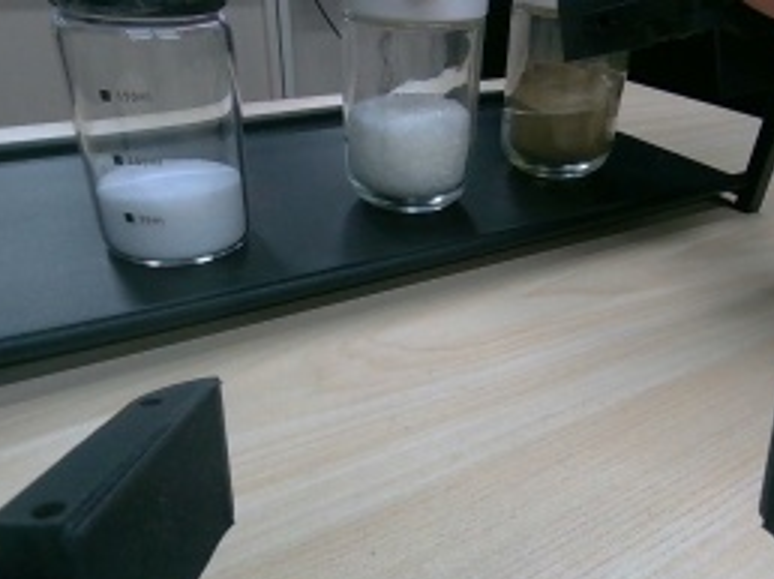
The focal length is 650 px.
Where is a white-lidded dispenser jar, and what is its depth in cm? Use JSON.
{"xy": [409, 37], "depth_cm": 24.9}
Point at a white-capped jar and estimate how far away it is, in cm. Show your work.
Location: (562, 94)
Opposite edges: (508, 86), (619, 94)
Apparent span = sqrt((619 - 508)^2 + (94 - 86)^2) = 111 px
Real span: about 5.5 cm
Depth = focal length * real span / apparent span = 650 * 5.5 / 111 = 32.2 cm
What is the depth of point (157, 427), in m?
0.081
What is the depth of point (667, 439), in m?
0.195
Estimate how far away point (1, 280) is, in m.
0.232
